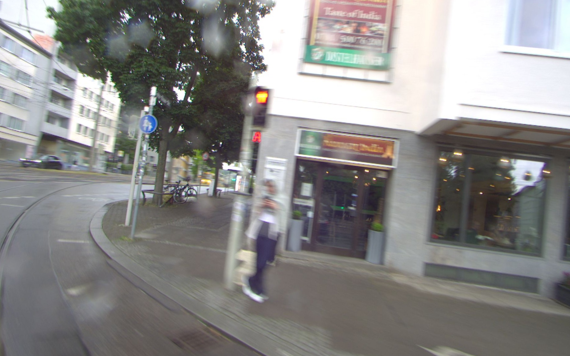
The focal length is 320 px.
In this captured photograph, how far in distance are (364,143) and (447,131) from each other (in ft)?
5.89

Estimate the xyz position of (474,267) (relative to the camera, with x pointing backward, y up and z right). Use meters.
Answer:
(-7.09, -1.91, 4.23)

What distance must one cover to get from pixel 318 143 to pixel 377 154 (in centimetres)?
138

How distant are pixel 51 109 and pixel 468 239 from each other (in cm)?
5171

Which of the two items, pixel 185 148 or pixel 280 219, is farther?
pixel 185 148

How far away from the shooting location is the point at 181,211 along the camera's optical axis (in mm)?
12702

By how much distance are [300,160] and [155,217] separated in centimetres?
542

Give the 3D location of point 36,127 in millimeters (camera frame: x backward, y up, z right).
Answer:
(-42088, 6367, -32455)

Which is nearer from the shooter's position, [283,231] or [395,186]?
[283,231]

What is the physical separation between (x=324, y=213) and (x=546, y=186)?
196 inches

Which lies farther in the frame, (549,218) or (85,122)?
(85,122)

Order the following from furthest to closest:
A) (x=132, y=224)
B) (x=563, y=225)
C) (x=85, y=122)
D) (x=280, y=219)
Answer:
(x=85, y=122) > (x=132, y=224) > (x=563, y=225) > (x=280, y=219)

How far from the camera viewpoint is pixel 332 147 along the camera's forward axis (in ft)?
24.8

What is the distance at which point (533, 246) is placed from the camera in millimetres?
7301

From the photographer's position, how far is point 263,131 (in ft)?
15.2

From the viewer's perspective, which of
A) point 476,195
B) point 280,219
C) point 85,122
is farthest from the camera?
point 85,122

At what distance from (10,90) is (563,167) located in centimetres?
4982

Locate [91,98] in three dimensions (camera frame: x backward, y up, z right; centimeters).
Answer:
(-5166, 1213, -3097)

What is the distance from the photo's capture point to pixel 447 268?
281 inches

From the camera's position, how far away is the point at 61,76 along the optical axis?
46592 mm

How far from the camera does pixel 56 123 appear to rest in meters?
46.5

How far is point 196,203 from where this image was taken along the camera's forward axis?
17107mm

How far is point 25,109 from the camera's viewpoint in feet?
132
